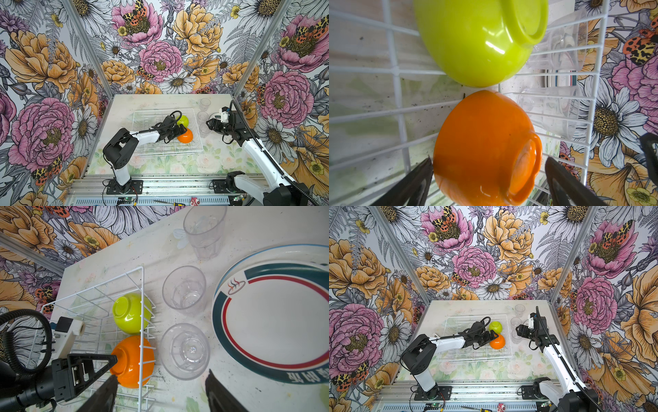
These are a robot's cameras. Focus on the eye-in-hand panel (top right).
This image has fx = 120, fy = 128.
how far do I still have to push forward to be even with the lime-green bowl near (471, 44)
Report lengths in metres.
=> In the pointing direction, the distance still to close between the jaws and the lime-green bowl near (471, 44) is 0.017 m.
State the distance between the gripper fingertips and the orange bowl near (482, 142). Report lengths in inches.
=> Measured from the fingertips, the orange bowl near (482, 142) is 0.9 in away.
